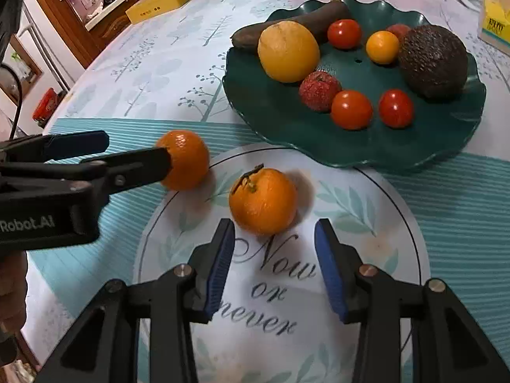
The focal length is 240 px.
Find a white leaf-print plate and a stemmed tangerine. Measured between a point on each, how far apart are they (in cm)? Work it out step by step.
White leaf-print plate: pixel (371, 214), depth: about 13.6 cm
Stemmed tangerine: pixel (263, 200), depth: about 12.3 cm
Difference in the image plane: about 6.6 cm
Depth difference = 13.6 - 12.3 = 1.3 cm
Total distance = sqrt(difference in the image plane^2 + depth difference^2) = sqrt(6.6^2 + 1.3^2) = 6.7 cm
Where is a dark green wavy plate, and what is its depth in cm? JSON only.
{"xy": [273, 128], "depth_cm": 16.2}
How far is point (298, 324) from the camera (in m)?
0.112
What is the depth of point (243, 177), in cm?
13.5
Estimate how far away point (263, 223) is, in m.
0.124
